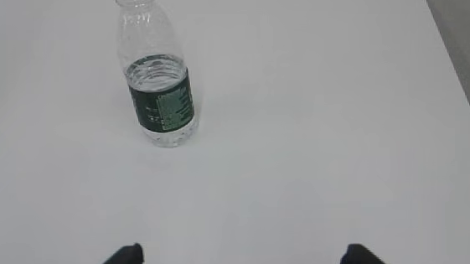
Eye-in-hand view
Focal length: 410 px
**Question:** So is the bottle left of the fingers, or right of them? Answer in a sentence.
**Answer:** With respect to the fingers, the bottle is located on the left.

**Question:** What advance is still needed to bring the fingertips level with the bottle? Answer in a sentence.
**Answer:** The forward distance from the fingertips along the gripper's pointing direction to the bottle is 0.278 meters.

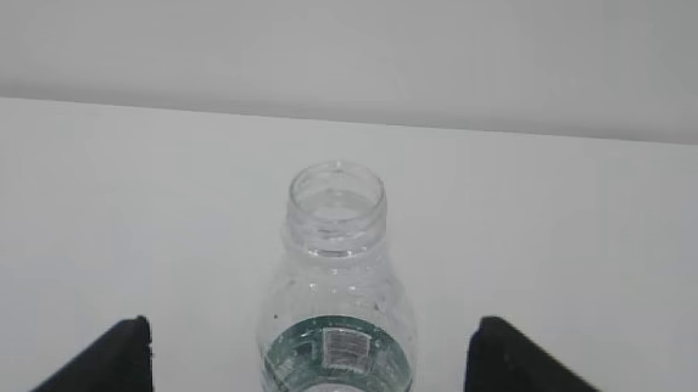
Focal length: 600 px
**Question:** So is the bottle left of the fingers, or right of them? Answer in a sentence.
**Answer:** With respect to the fingers, the bottle is located on the right.

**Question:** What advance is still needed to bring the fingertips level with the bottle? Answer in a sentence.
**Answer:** The forward distance from the fingertips along the gripper's pointing direction to the bottle is 0.065 meters.

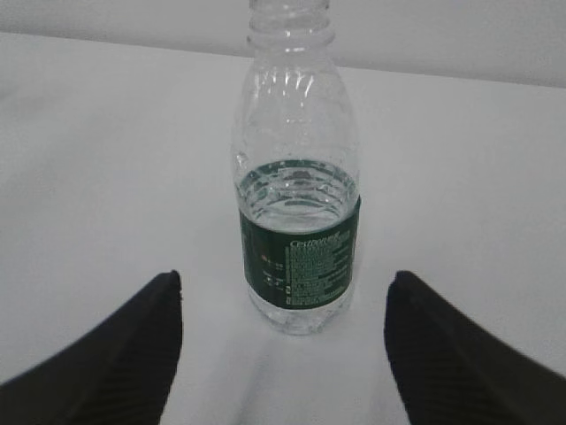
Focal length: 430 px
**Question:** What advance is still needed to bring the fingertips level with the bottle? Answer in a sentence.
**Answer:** The forward distance from the fingertips along the gripper's pointing direction to the bottle is 0.070 meters.

